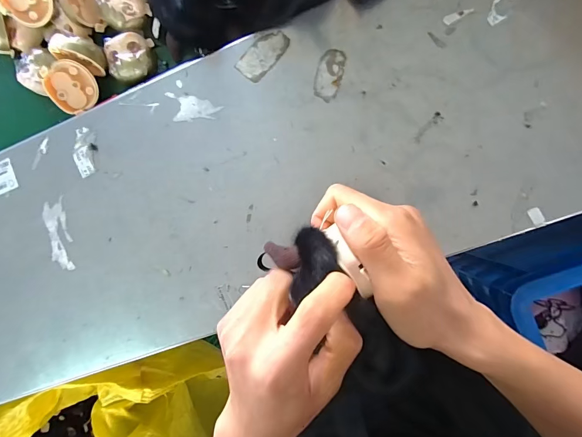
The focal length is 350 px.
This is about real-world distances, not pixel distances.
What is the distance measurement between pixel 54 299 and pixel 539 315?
734 millimetres

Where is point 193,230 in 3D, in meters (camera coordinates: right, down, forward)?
(-0.091, 0.011, 0.320)

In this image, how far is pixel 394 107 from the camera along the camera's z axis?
29.7cm

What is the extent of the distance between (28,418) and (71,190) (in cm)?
34.8

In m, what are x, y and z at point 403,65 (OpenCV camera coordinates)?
(0.093, -0.127, 0.295)

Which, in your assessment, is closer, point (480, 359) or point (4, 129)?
point (480, 359)

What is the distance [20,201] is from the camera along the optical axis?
1.113 ft

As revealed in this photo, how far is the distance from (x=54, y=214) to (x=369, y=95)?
31.7 cm

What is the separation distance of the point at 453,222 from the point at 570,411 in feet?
0.470

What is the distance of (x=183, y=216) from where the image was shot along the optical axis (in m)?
0.321

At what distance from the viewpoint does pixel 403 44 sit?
0.295 metres

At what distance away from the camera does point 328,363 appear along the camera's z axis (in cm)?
21.7

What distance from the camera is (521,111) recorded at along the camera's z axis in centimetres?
28.5

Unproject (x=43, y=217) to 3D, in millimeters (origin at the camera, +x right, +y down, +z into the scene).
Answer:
(-245, -1, 336)

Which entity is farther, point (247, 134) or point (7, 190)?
point (7, 190)

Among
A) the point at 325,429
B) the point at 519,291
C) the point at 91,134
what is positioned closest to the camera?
the point at 91,134

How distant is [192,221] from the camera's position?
320 mm

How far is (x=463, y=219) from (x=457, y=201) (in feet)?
0.050

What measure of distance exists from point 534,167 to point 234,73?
0.260 meters

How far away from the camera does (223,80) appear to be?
0.314 metres

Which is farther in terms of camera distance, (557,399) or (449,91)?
(449,91)

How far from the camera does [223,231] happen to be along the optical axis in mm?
316

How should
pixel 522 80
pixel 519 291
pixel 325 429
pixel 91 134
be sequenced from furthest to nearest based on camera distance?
1. pixel 519 291
2. pixel 325 429
3. pixel 91 134
4. pixel 522 80
